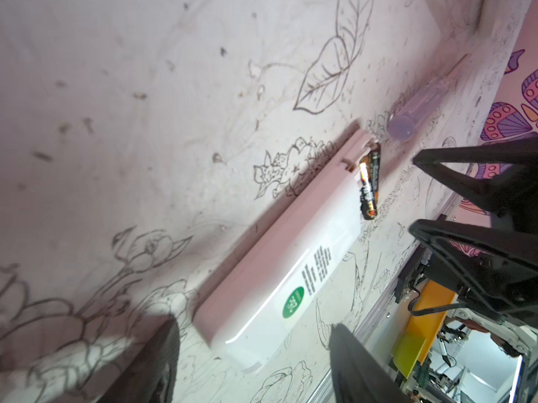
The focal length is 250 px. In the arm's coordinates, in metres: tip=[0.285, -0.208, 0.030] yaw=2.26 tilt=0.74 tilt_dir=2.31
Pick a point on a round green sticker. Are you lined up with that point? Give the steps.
Round green sticker: at (296, 297)
Spot straight below the gripper: (240, 328)
Error right in the image ≈ 0.033 m
Error up in the image ≈ -0.005 m (measured parallel to the ground, though from here the point appears above the landing spot)
Image right, in the arm's axes = (cos(yaw), sin(yaw)) = (cos(2.26), sin(2.26)) = (-0.636, 0.772)
Image up, in the arm's axes = (-sin(yaw), cos(yaw)) = (-0.772, -0.636)
Move = error right × image right + error up × image up = 0.033 × (-0.636, 0.772) + (-0.005) × (-0.772, -0.636) = (-0.017, 0.029) m
Goal = tip + move = (0.285, -0.208) + (-0.017, 0.029) = (0.268, -0.179) m
Length of the move = √((-0.017)² + 0.029²) = 0.034 m
Lined up (within 0.02 m)? 0.034 ≥ 0.02, so no
